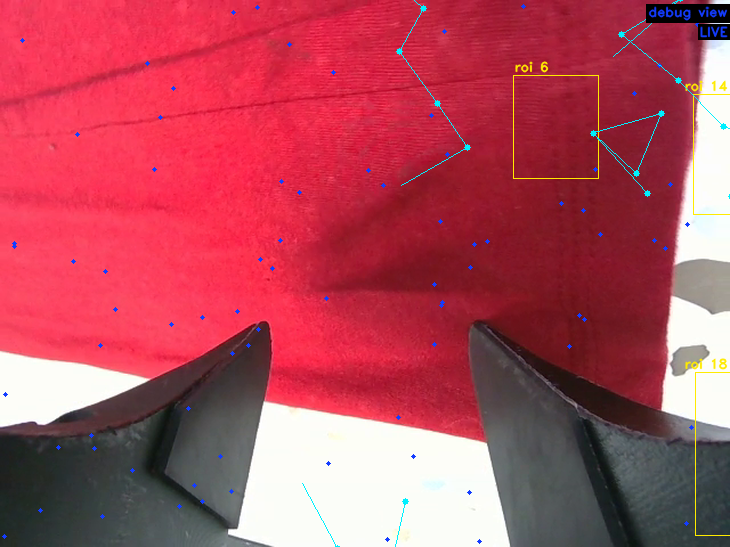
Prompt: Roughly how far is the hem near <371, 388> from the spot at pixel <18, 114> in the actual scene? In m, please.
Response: 0.173

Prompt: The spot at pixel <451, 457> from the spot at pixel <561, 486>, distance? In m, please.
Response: 0.126

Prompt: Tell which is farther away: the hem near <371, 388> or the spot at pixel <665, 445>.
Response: hem near <371, 388>

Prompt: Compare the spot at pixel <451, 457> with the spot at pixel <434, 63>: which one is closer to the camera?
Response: spot at pixel <434, 63>

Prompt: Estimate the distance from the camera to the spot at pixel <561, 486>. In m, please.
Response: 0.078

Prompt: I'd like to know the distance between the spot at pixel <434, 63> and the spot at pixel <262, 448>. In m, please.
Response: 0.225

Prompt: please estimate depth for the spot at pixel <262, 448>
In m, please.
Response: 0.257

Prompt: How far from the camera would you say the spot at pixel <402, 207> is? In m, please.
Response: 0.134

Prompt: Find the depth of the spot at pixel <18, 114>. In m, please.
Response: 0.170

